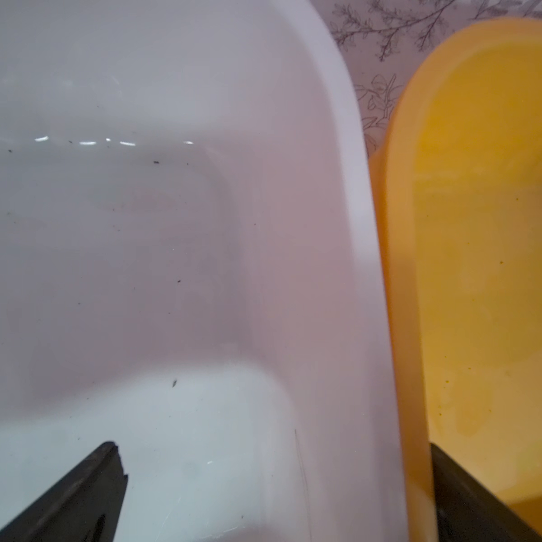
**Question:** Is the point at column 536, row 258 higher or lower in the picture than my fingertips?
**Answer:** In the picture, the point at column 536, row 258 appears higher than the fingertips.

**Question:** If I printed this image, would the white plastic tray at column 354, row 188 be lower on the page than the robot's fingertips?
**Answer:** No.

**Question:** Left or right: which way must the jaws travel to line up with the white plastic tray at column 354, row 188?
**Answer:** Hmm, right.

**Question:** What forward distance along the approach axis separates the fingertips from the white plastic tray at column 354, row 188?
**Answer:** Around 1.5 centimeters to go.

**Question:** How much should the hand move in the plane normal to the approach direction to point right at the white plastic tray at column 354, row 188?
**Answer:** Move the gripper 2.1 centimeters right and 7.3 centimeters up.

